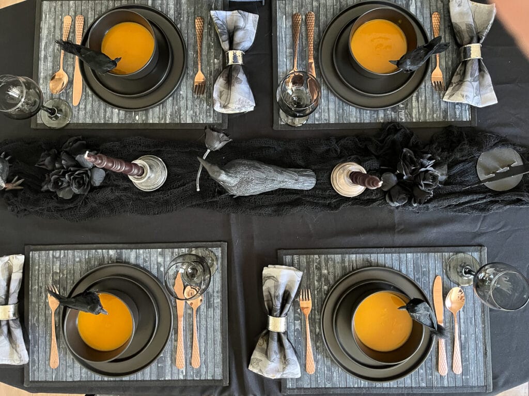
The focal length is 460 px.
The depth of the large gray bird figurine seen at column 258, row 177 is 38 inches.
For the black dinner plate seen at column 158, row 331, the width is 10 inches.
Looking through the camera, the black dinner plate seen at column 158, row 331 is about 41 inches away.
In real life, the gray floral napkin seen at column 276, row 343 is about 10 inches long.
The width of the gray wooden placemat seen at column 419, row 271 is 18 inches.
